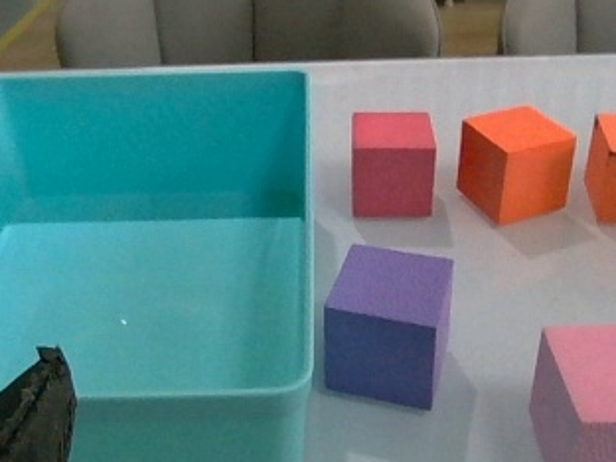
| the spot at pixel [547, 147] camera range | 0.548 metres |
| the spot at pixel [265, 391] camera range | 0.302 metres |
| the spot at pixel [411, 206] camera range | 0.577 metres |
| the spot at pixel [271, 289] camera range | 0.516 metres |
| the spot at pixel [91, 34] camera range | 0.959 metres |
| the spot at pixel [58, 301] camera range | 0.510 metres |
